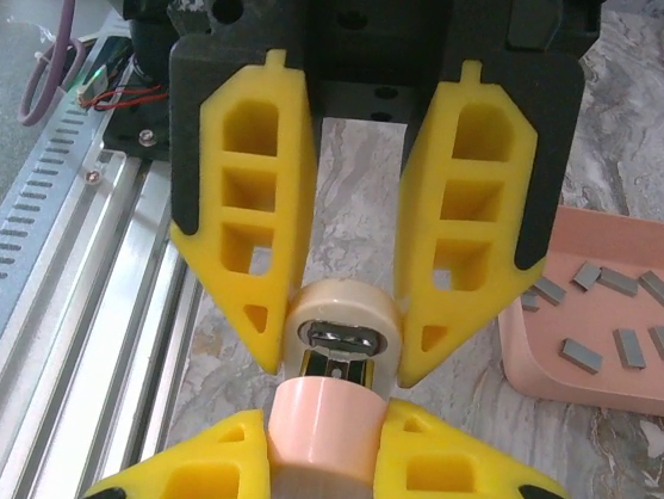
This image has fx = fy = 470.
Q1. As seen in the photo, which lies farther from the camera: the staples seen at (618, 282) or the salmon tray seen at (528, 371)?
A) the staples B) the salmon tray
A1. A

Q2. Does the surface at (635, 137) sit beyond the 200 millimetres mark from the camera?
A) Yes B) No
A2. A

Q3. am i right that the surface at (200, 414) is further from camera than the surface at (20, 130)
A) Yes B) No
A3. B

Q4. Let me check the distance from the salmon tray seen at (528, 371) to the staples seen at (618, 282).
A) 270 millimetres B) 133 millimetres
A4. B

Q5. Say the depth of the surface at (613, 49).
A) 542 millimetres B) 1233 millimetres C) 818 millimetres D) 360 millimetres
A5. A

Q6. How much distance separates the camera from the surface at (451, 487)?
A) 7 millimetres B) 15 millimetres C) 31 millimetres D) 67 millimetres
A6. D

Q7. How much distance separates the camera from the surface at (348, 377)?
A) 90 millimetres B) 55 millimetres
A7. A

